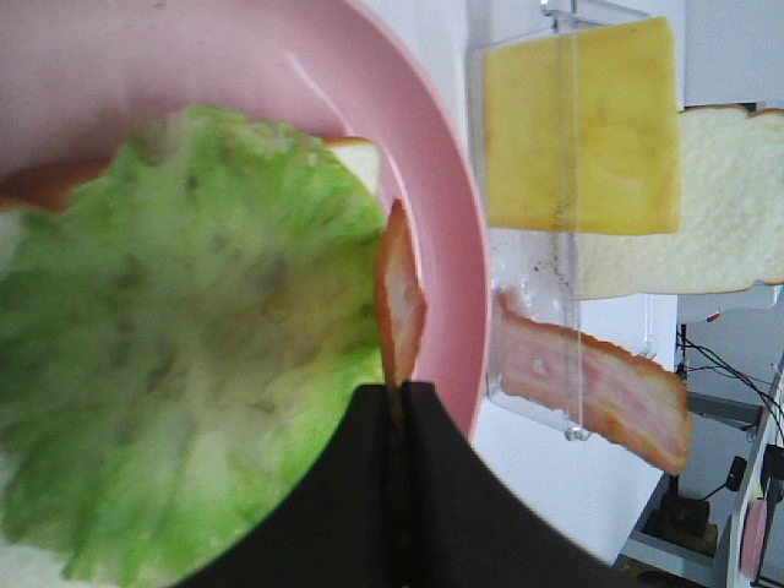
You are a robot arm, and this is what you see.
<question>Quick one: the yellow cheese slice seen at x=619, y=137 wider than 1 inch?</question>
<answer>Yes.</answer>
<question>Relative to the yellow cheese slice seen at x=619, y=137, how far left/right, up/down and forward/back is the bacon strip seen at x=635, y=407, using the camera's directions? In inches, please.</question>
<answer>right 0.5, then down 4.3, then forward 0.6</answer>
